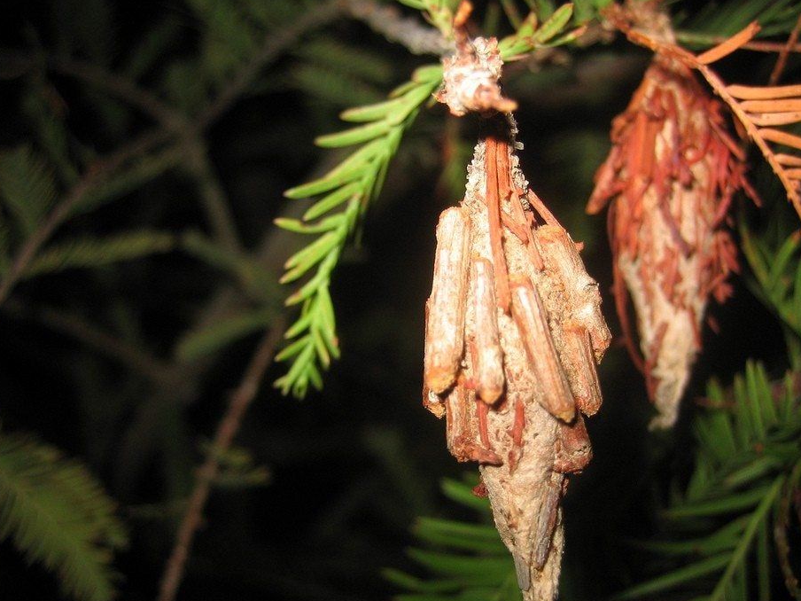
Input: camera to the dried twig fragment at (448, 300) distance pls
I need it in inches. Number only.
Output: 3.1
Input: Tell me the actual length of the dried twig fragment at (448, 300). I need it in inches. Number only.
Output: 0.7
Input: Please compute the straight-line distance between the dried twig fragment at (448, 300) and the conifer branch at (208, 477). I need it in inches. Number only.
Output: 4.7
